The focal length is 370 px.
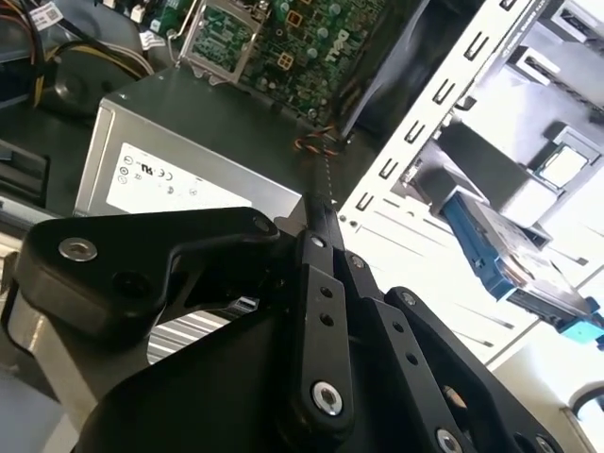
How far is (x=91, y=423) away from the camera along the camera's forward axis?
51 millimetres

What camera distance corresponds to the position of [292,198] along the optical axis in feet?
0.722

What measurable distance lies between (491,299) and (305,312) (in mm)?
462

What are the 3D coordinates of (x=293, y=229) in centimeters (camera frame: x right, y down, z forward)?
(-0.2, 0.1, 12.6)

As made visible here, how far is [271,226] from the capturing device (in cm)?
11.2

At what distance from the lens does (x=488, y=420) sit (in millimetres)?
79

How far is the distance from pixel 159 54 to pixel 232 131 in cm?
13.8

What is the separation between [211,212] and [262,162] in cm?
13.1

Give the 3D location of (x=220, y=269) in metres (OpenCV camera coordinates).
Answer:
(-0.021, 0.011, 0.096)

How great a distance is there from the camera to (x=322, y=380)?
0.064 m

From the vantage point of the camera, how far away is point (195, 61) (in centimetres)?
29.0

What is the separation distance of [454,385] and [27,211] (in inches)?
9.37

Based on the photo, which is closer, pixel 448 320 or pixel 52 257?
pixel 52 257

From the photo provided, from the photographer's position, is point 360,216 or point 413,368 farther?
point 360,216

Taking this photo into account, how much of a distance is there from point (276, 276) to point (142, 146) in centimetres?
13.9

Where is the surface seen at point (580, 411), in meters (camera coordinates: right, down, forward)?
(1.482, 0.987, 1.960)

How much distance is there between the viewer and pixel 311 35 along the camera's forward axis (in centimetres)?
30.1

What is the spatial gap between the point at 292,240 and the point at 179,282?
3.8 centimetres

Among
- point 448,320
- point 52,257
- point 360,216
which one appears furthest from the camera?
point 448,320

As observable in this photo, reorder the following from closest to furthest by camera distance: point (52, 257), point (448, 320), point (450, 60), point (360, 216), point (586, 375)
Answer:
point (52, 257), point (450, 60), point (360, 216), point (448, 320), point (586, 375)

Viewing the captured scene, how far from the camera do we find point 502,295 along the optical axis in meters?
0.250

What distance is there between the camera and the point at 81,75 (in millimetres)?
329
